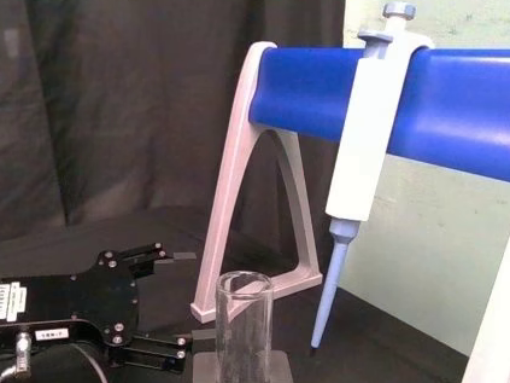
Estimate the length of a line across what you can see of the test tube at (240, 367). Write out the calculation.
Actual span ≈ 1.4 cm
Edge pixels: (218, 367), (268, 367)
Span in pixels = 268 - 218 = 50 px
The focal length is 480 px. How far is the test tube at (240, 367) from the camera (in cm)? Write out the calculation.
Distance from the camera = focal length × actual span / span in pixels = 480 × 1.4 / 50 = 13.4 cm
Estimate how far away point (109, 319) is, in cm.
31.7
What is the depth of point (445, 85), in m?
0.28
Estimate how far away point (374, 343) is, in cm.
45.6
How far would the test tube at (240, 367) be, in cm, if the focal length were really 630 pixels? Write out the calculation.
Distance from the camera = focal length × actual span / span in pixels = 630 × 1.4 / 50 = 17.6 cm
